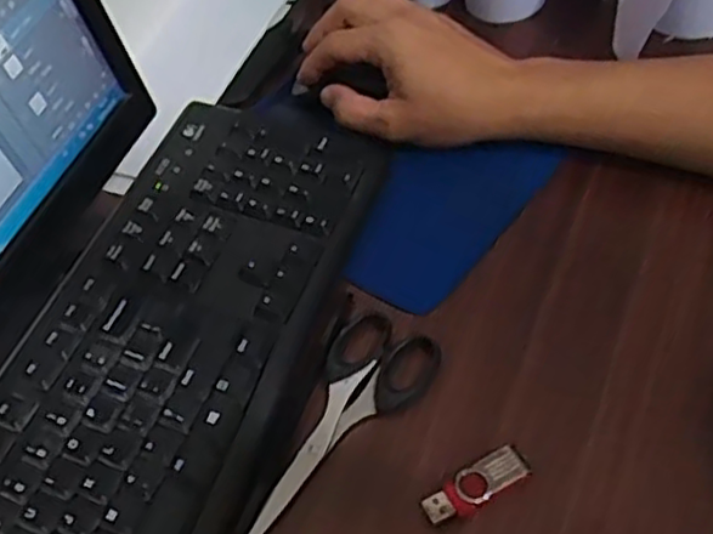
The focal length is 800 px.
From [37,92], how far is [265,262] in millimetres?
152

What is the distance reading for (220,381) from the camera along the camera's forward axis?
41.9 cm

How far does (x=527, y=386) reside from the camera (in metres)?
0.416

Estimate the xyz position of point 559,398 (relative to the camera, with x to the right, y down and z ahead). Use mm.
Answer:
(103, 67, 412)

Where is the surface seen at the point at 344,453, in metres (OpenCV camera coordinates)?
(-0.006, 0.094, 0.403)

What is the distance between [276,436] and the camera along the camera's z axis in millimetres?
411

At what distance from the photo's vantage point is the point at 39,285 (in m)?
0.493

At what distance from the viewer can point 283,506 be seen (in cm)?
39.2

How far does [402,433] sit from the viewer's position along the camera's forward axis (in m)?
0.406

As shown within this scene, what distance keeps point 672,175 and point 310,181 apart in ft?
0.710

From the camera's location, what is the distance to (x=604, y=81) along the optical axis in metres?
0.480

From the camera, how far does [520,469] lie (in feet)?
1.260

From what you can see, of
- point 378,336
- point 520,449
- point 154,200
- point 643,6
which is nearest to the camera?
point 520,449

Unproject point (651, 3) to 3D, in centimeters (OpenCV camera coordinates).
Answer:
(19.5, -17.4, 53.9)

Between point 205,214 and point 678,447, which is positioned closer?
point 678,447

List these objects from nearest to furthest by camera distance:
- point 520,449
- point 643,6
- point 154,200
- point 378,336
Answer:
1. point 520,449
2. point 378,336
3. point 154,200
4. point 643,6

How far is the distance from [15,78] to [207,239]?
0.141 m

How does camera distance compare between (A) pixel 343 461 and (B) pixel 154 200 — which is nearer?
(A) pixel 343 461

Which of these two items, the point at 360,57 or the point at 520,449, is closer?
the point at 520,449

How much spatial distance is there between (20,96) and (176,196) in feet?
0.420

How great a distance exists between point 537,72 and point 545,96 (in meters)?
0.018

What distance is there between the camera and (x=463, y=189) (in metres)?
0.511

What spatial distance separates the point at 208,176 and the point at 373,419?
0.193m
